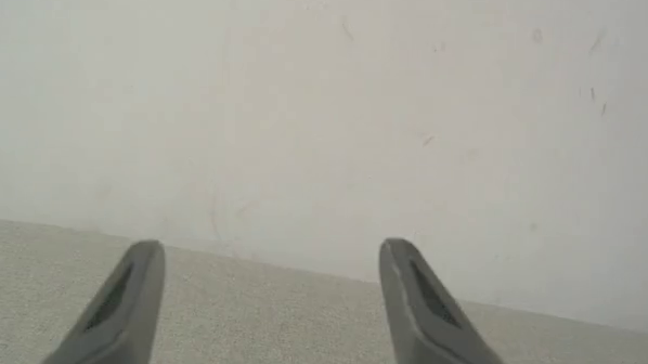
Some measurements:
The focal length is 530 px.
Which of these two is further from the camera: the point at [108, 300], the point at [173, 172]?
the point at [173, 172]
Are the camera and the point at [1, 314] separated by more than 90 cm?
no
I'm checking: the point at [299, 217] further than 40 cm from the camera?
yes
Estimate how far from the lens the point at [532, 37] is.
60.8 cm
Could you estimate how far the point at [195, 194] is from the camera?
68.3 cm
how far the point at [1, 314] from the point at [108, 300]
35.9 cm
For this image, determine the depth of the point at [197, 139].
65.9 cm
What is the true 3D distance from the point at [195, 194] to the point at [197, 139]?
7.4 cm
